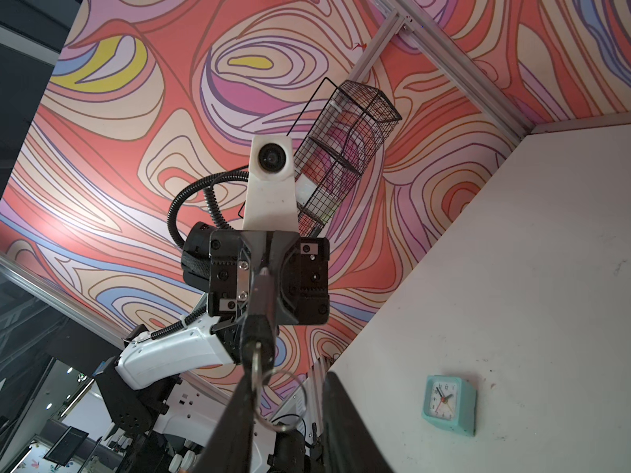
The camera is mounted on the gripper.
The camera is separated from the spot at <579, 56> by 18.9 in.
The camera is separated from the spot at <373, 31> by 23.8 in.
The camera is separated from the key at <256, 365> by 3.7 in.
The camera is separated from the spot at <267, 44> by 23.1 in.
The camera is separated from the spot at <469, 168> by 27.8 in.
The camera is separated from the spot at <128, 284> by 26.7 in.
